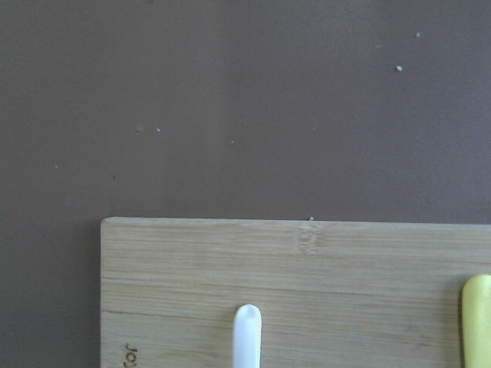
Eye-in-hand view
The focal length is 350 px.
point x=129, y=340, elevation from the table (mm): 20
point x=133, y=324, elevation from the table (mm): 19
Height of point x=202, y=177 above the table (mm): 0
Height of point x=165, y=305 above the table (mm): 19
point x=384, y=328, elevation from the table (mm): 18
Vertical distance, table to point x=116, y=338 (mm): 20
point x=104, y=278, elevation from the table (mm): 19
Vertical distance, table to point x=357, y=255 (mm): 17
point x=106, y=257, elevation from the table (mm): 19
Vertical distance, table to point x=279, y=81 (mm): 0
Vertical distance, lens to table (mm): 239
